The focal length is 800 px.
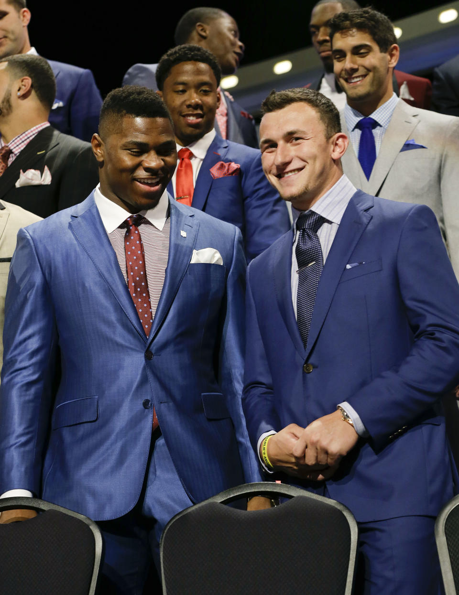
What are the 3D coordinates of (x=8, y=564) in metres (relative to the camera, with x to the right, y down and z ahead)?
(-0.52, 0.62, 1.87)

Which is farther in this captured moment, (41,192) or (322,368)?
(41,192)

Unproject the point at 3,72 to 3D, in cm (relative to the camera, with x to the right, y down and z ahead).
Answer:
(-100, -99, 354)

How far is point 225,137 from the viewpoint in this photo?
166 inches

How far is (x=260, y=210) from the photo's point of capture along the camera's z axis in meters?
3.22

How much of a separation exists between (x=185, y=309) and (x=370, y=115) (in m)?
1.47

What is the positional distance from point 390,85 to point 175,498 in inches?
80.8

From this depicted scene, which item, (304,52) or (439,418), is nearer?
(439,418)

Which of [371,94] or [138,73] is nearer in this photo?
[371,94]

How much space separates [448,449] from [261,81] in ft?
14.6

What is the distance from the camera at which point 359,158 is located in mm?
3221

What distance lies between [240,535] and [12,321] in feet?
2.93

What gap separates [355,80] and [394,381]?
5.80 ft

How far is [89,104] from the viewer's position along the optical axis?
4156 millimetres

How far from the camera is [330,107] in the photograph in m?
2.39

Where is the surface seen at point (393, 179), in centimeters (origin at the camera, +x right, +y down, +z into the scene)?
(62, -45, 304)

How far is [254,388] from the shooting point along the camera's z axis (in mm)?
2254

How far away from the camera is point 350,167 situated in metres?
3.19

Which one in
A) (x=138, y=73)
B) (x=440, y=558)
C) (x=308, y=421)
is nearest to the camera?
(x=440, y=558)

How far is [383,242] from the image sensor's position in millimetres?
2107

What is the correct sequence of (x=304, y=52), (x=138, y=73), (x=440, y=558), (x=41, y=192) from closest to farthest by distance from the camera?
1. (x=440, y=558)
2. (x=41, y=192)
3. (x=138, y=73)
4. (x=304, y=52)

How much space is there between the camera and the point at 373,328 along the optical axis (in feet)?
6.68

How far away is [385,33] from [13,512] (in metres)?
2.45
